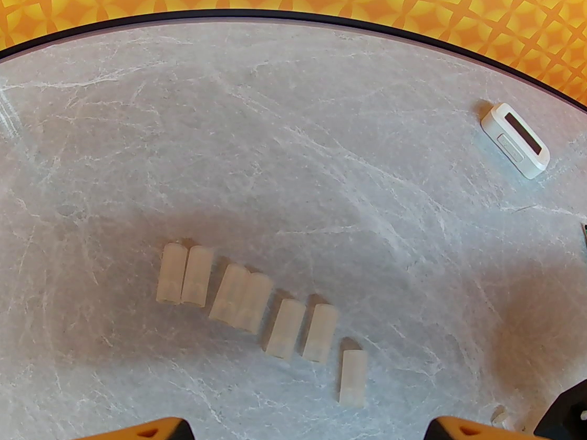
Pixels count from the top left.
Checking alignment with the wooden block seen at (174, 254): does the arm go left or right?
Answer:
left
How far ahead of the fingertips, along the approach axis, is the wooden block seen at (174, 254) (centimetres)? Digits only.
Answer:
13.1
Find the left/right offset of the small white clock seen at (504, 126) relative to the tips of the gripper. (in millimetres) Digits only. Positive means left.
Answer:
-234
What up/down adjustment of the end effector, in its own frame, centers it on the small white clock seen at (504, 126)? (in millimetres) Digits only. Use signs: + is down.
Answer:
-68
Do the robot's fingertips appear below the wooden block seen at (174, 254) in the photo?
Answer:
Yes.
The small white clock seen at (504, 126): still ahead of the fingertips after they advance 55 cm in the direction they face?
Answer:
No.
